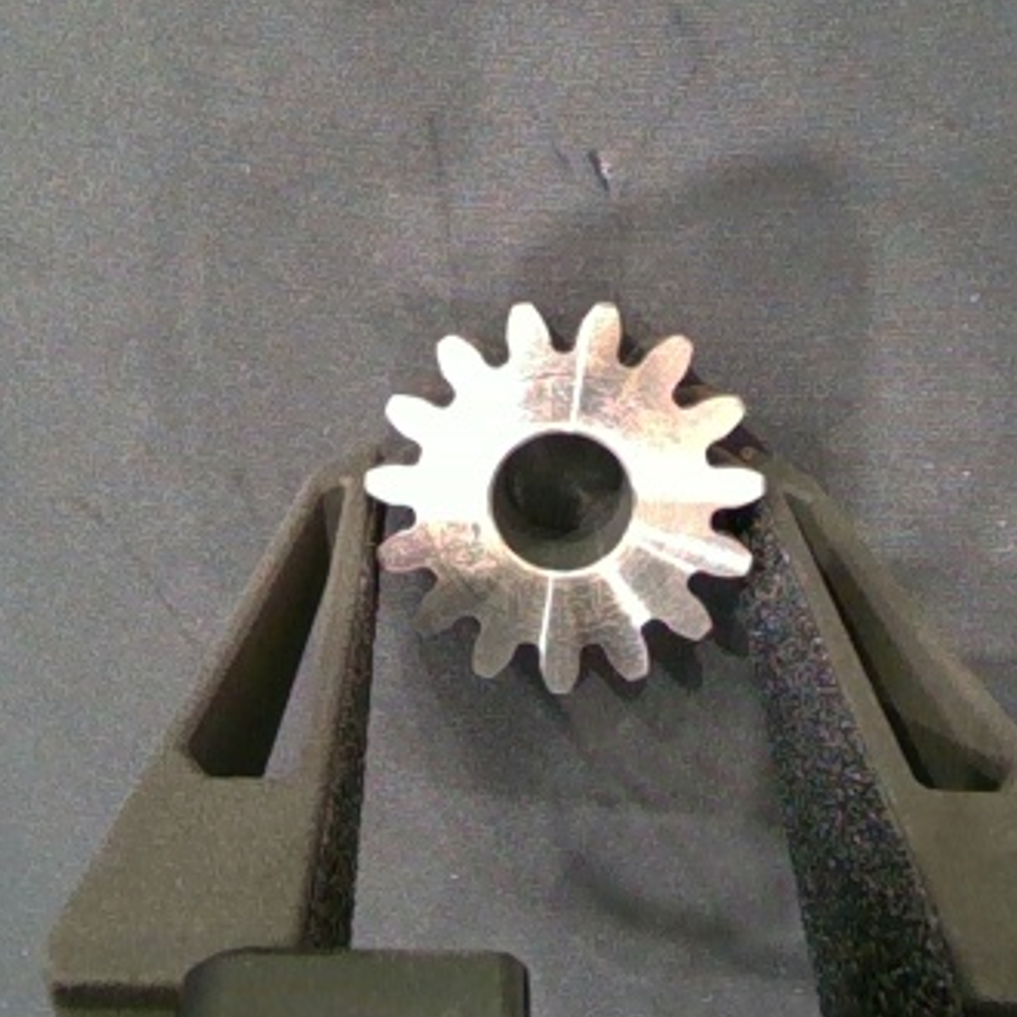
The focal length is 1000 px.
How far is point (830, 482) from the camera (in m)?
0.13
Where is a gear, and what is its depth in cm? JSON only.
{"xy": [565, 488], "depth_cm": 12.3}
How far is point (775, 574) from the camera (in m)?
0.11
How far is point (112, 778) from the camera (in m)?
0.14
